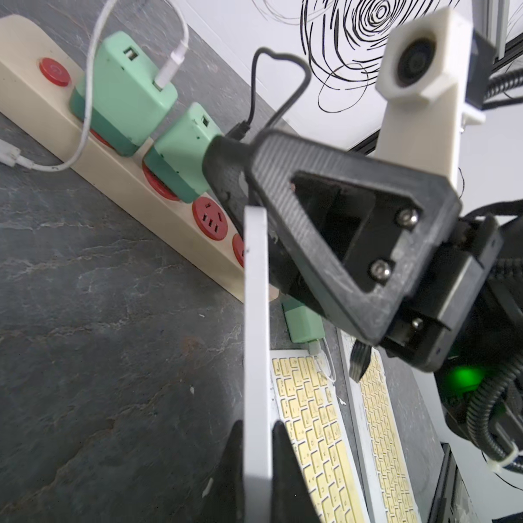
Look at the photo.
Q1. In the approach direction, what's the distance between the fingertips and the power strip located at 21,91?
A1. roughly 0.118 meters

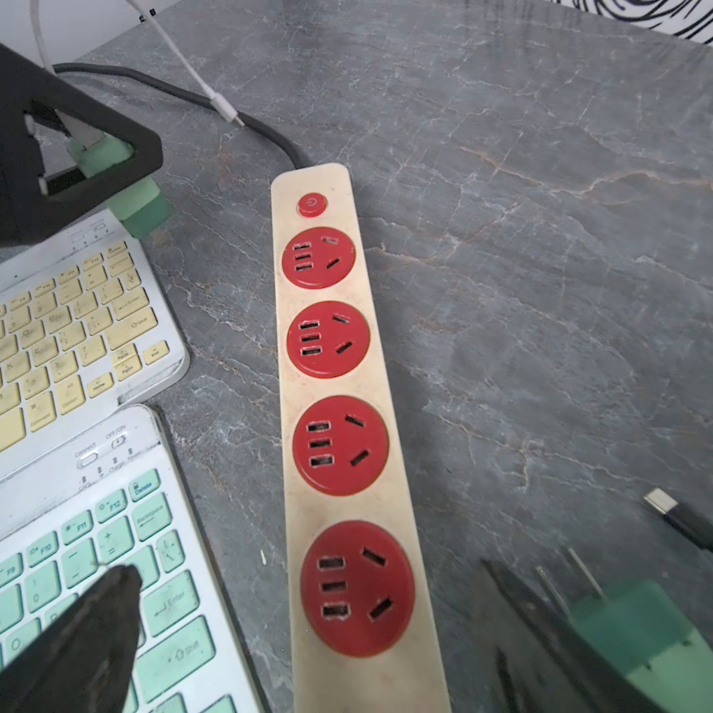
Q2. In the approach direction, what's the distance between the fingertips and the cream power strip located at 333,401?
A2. roughly 0.073 meters

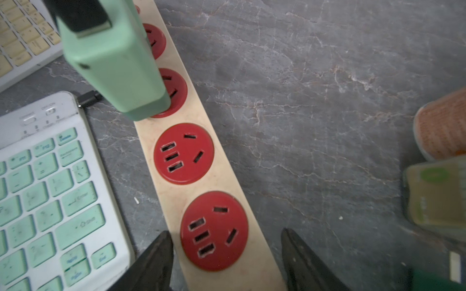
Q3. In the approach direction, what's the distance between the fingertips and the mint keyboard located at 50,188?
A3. roughly 0.027 meters

